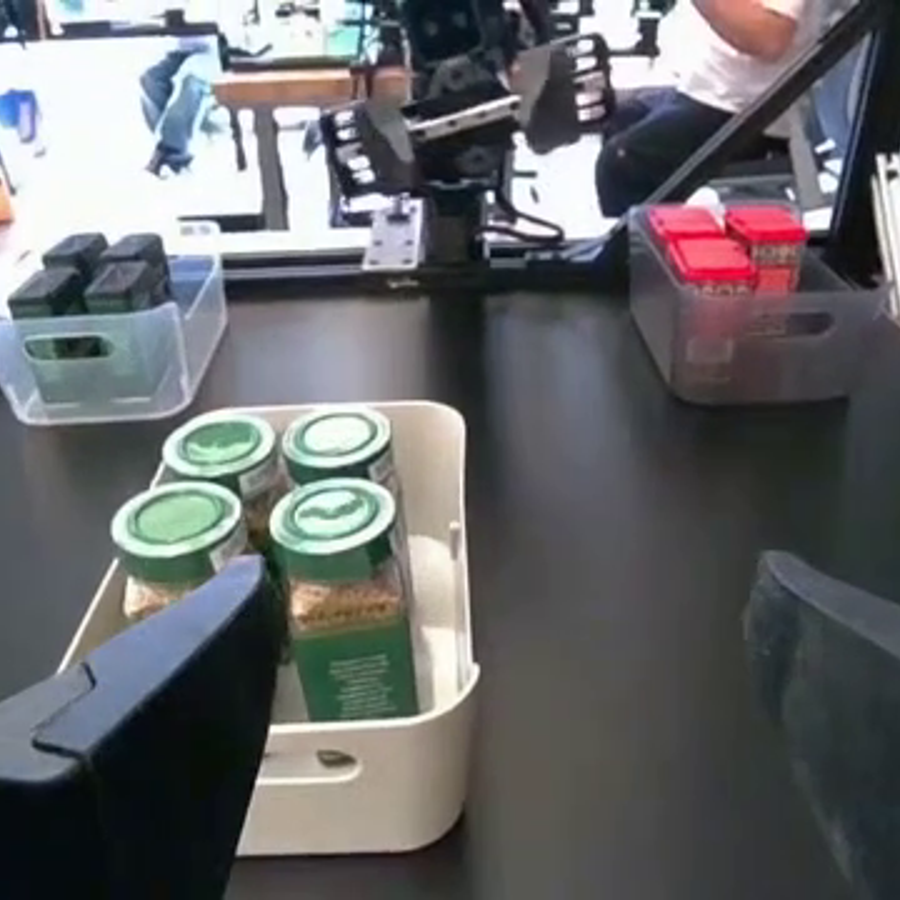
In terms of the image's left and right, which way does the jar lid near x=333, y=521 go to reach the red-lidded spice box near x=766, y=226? right
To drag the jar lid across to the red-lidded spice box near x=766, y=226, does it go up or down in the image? up
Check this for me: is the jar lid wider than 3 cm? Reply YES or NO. YES
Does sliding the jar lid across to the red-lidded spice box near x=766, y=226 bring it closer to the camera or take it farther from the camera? farther
